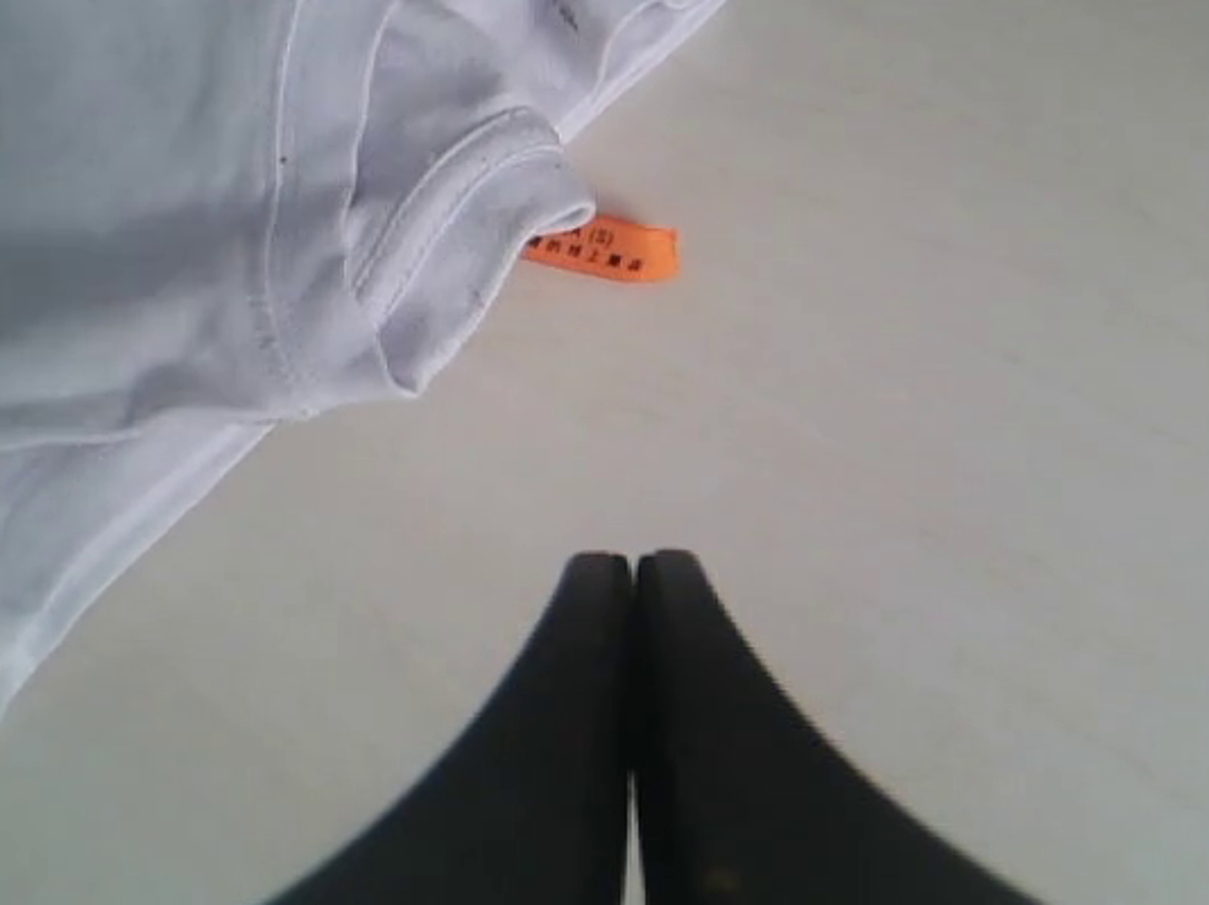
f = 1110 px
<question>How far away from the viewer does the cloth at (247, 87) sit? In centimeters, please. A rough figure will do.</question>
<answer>It's roughly 26 cm from the lens.</answer>
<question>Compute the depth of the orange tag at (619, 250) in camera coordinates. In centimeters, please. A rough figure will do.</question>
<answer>24 cm or so.</answer>
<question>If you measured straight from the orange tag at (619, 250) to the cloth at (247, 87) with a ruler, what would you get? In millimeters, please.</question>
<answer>99 mm</answer>
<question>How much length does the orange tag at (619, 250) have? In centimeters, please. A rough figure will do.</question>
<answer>Estimated 3 cm.</answer>
